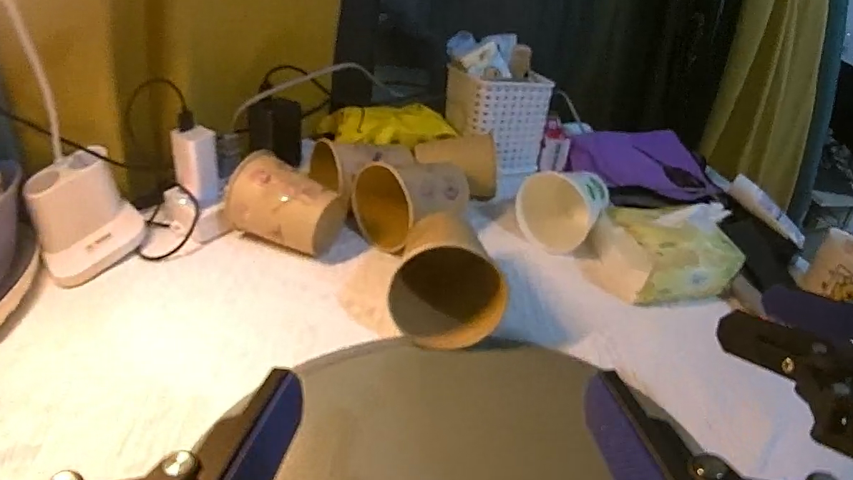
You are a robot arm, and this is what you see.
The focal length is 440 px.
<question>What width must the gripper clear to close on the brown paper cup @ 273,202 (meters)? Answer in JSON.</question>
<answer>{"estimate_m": 0.058}</answer>
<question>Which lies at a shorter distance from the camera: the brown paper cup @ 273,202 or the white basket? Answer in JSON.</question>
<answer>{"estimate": "brown paper cup"}</answer>
